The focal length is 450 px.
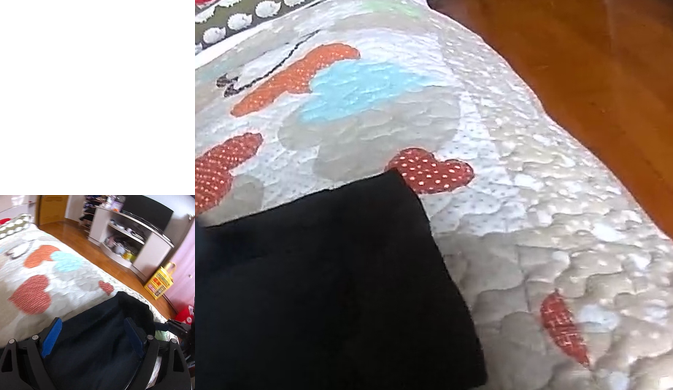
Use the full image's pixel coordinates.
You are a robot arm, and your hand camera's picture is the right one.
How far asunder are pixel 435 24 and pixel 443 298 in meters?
0.406

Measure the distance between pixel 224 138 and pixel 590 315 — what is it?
28.9 cm

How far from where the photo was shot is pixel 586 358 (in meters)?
0.128

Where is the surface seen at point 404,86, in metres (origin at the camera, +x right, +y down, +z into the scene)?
(-0.018, -0.075, 0.307)

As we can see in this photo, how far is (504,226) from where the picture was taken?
19.2 cm

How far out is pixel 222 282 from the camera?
16.5 centimetres

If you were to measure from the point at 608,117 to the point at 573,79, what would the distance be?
247mm

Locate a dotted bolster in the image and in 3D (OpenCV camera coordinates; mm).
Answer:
(238, 5), at (-286, -317, 628)

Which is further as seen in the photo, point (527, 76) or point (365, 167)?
point (527, 76)

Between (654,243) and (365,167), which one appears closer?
(654,243)

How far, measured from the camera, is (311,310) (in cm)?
14.7

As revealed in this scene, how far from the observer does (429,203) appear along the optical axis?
0.678 ft

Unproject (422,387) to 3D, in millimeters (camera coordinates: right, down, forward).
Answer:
(-2, 55, 121)

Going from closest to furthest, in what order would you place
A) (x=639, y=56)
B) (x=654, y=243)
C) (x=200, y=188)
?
(x=654, y=243)
(x=200, y=188)
(x=639, y=56)

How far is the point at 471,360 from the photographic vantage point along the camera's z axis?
129 millimetres

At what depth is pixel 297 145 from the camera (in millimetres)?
277

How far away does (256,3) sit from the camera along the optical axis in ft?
2.065

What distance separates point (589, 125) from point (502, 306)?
1108 mm
